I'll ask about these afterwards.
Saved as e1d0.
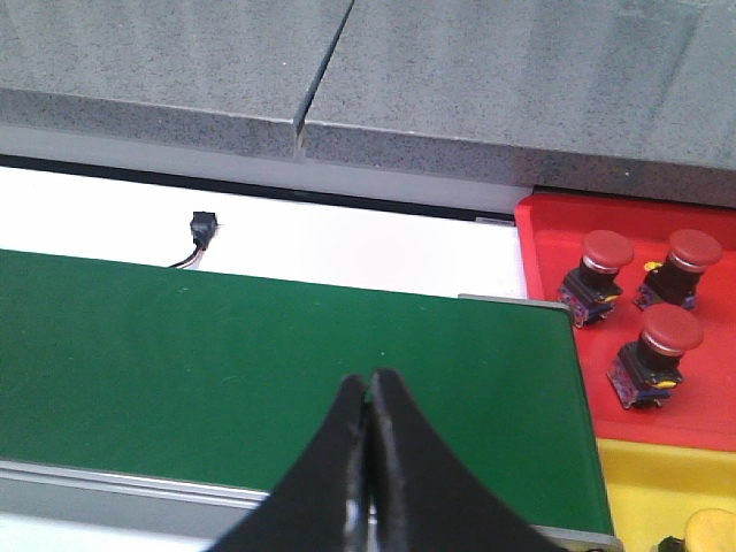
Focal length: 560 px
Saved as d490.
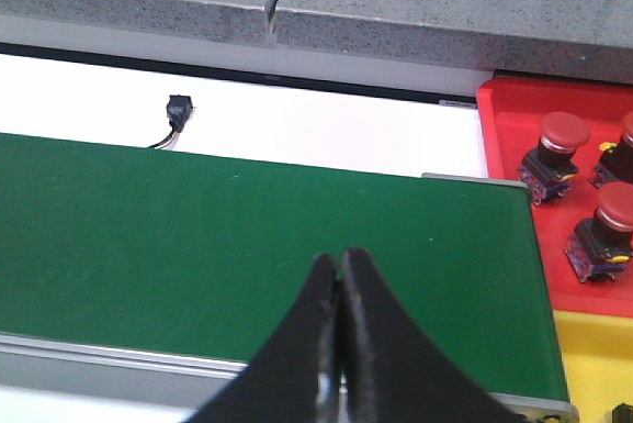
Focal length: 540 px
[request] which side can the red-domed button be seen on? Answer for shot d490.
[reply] Right.
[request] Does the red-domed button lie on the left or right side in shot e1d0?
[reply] Right.
